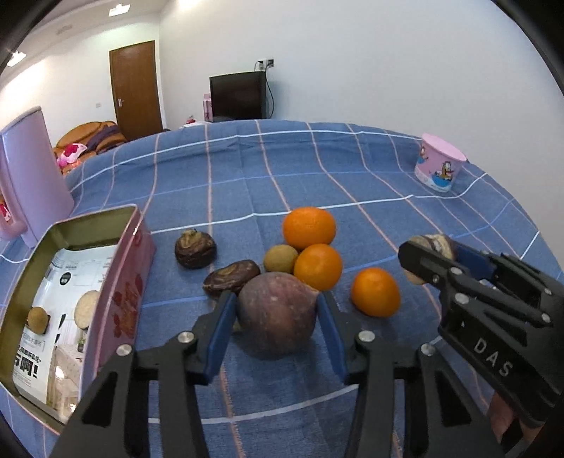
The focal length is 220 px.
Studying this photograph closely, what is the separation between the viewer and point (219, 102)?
1.626 m

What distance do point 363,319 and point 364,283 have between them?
2.9 centimetres

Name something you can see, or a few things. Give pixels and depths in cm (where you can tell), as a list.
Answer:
- small brownish-green round fruit (281, 259): 16.2 cm
- open pink tin (123, 282): 12.6 cm
- small brown fruit (36, 319)
- counter (317, 183): 29.3 cm
- large round purple fruit (277, 313): 10.3 cm

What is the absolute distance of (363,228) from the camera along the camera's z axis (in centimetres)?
22.2

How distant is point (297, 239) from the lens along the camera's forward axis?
0.173 meters

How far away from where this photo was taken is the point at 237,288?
0.455 feet

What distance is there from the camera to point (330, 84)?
1.017m

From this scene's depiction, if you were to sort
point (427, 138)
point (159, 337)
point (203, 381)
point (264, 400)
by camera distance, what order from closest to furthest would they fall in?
point (203, 381)
point (264, 400)
point (159, 337)
point (427, 138)

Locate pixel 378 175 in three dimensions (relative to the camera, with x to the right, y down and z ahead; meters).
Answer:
(0.177, -0.113, 0.331)

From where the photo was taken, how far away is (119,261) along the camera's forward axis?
126 millimetres

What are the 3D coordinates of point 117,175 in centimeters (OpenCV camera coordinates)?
(-27.2, -11.3, 28.7)

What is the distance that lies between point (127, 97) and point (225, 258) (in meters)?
4.331

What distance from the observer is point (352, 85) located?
923mm

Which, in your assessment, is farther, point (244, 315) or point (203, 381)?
point (244, 315)

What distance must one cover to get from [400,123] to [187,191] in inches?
43.16

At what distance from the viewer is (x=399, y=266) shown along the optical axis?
18.1 cm

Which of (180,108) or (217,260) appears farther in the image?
(180,108)

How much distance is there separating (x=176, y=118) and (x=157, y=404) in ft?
12.582
